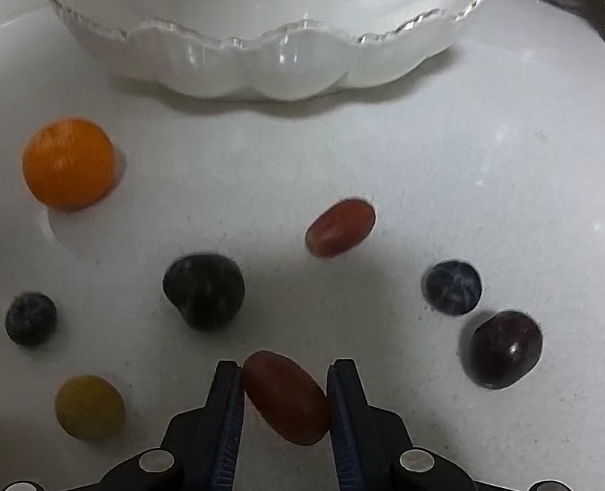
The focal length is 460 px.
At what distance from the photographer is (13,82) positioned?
0.276 metres

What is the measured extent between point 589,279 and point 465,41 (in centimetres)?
22.3

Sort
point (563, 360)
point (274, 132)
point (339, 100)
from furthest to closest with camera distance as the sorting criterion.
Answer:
point (339, 100), point (274, 132), point (563, 360)

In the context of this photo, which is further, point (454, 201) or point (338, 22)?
point (338, 22)

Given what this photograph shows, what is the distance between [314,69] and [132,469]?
6.88 inches

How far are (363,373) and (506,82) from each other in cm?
23.8

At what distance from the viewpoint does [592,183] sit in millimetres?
224

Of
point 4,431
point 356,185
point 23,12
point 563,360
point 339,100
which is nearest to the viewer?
point 4,431

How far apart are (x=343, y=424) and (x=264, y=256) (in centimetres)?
10.0

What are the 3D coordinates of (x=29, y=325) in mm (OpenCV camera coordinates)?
(-101, 30, 147)

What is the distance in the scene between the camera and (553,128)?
25.4 centimetres

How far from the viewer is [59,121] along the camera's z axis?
0.612 feet

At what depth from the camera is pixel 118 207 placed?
20.0 cm

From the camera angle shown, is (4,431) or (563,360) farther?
(563,360)

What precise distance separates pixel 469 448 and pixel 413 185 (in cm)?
12.3

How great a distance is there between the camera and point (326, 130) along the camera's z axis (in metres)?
0.238

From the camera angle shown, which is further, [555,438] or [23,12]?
[23,12]

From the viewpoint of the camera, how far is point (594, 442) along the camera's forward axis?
136mm

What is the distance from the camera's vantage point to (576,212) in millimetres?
208

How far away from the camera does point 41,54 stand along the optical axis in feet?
0.990

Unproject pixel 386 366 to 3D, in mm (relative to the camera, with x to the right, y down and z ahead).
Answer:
(30, 43, 157)

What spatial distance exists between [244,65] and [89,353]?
13.6cm

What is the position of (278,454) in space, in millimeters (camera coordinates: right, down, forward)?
(-7, 67, 137)
